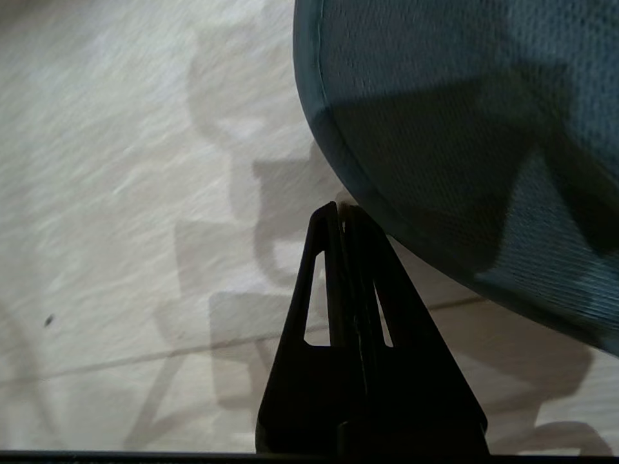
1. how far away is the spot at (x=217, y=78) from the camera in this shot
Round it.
About 11 cm.
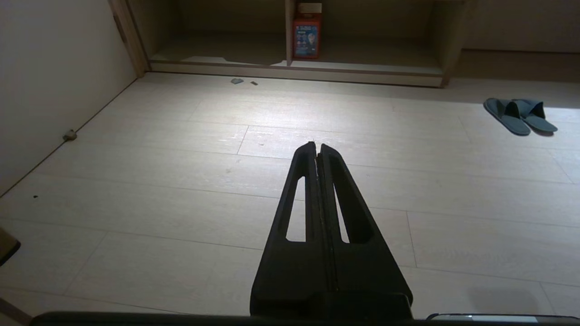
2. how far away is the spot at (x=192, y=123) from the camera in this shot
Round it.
About 131 cm.
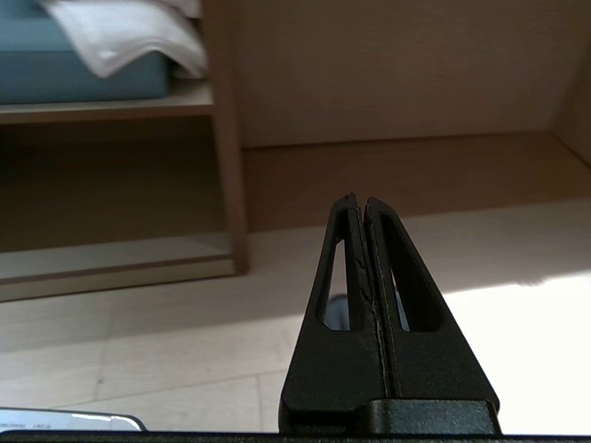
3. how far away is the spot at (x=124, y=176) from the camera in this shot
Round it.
About 109 cm.
